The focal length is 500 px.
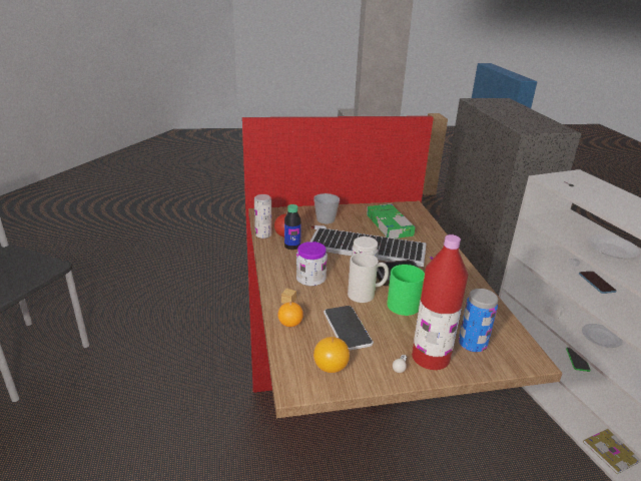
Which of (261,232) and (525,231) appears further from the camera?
(525,231)

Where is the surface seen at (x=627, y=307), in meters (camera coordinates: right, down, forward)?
(1.196, 0.260, 1.931)

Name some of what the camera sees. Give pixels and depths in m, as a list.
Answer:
- bottle (292, 227): 1.524 m
- box (391, 221): 1.677 m
- phone (348, 327): 1.228 m
- mug (364, 277): 1.294 m

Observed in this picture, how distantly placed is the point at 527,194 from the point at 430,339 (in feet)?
4.24

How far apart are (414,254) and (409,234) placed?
0.462 feet

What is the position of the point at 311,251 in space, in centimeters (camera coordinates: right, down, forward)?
(-2.3, 2.9, 136.2)

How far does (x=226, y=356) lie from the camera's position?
8.040ft

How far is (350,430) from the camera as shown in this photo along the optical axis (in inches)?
82.08

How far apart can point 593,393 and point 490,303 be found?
1.28 metres

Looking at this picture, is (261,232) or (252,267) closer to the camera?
(261,232)

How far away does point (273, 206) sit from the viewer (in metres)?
1.83

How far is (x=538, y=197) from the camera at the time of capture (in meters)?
2.16

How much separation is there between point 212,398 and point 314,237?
103.5 cm

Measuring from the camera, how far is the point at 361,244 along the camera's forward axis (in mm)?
1386

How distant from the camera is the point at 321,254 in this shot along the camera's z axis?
53.20 inches

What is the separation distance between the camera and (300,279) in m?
1.39

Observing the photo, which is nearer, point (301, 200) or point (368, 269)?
point (368, 269)

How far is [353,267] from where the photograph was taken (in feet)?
4.25
